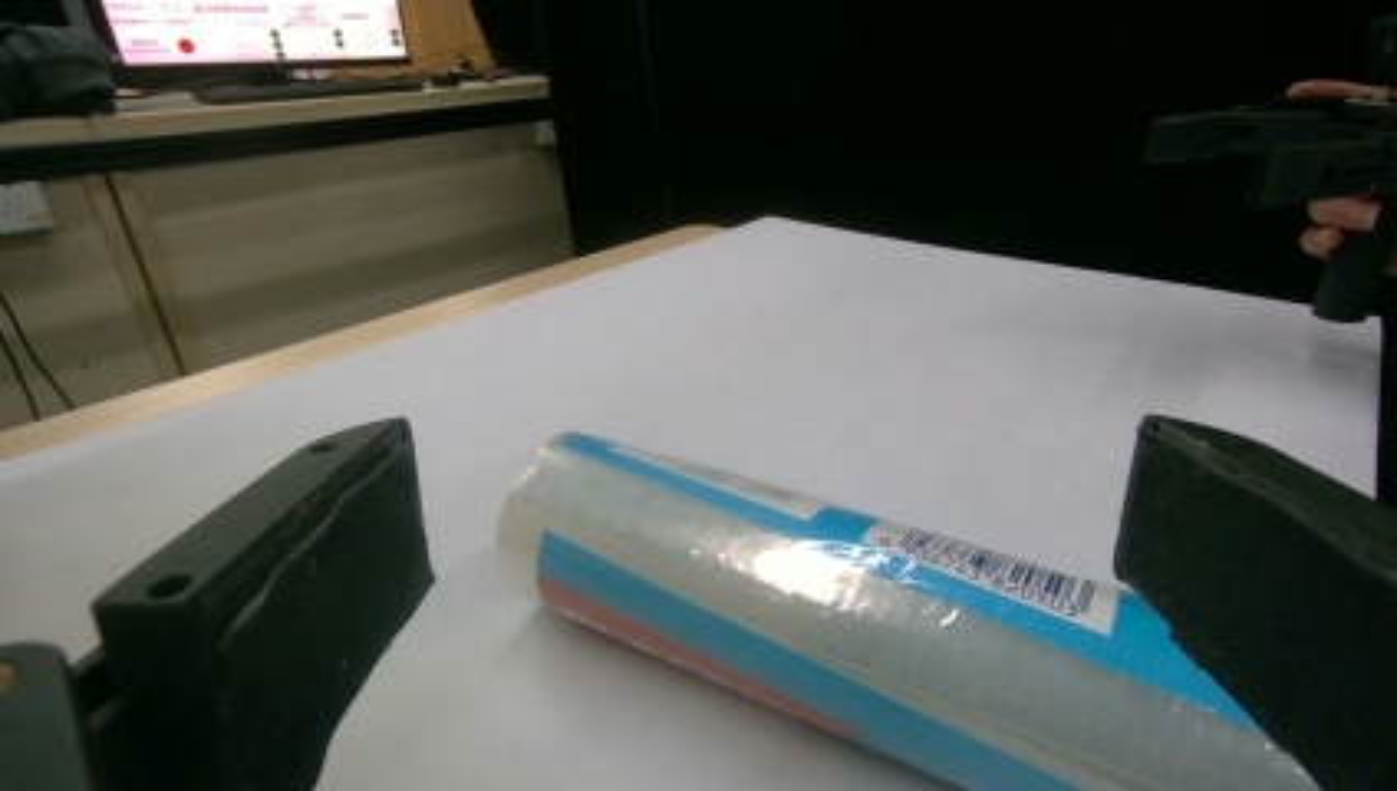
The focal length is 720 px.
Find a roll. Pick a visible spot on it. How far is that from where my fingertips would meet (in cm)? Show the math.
Where the fingertips would meet: at (759, 443), depth ≈ 11.4 cm
Roll: at (993, 667), depth ≈ 16.3 cm
Ahead = object depth - fingertip depth = 16.3 - 11.4 = 4.9 cm
Right of the fingertips ≈ 5.8 cm
Down from the fingertips ≈ 5.5 cm
Total distance = √(ahead² + right² + down²) = √(4.9² + 5.8² + 5.5²) = 9.4 cm
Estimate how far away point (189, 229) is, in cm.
131.5
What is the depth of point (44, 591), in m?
0.26
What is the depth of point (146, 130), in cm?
116.5
